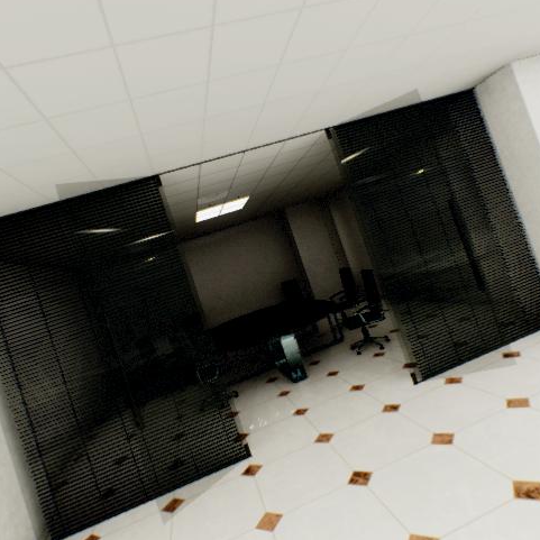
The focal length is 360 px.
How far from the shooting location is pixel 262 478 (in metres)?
3.23

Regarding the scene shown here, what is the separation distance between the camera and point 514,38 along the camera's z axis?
3.36 metres

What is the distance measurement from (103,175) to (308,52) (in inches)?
79.7

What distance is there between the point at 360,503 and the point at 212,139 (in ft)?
10.1

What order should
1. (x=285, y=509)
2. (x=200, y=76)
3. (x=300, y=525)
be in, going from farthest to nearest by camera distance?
(x=285, y=509), (x=300, y=525), (x=200, y=76)

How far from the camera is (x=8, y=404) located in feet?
11.1

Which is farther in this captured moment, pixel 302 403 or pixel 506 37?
pixel 302 403

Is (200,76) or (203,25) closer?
(203,25)

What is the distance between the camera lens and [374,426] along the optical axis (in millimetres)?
3522

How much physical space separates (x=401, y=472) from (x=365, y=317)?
3057 millimetres

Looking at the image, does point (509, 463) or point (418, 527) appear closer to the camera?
point (418, 527)

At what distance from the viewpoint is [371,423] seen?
3.58 m

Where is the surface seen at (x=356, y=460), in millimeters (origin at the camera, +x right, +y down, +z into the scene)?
(699, 1564, 3082)

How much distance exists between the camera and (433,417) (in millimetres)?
3368

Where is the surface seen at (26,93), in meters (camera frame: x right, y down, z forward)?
(-1.26, -0.91, 1.74)

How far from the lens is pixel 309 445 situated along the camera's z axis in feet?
11.6

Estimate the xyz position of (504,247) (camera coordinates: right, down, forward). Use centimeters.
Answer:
(305, -31, 491)

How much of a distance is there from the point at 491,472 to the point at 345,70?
3.02 m

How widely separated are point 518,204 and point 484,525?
146 inches

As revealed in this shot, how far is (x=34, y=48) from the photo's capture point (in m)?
1.48

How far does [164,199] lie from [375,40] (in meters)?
3.08

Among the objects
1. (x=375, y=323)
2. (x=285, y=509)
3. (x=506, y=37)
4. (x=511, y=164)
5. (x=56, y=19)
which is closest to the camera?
(x=56, y=19)

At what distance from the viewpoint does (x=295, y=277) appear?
10010 mm
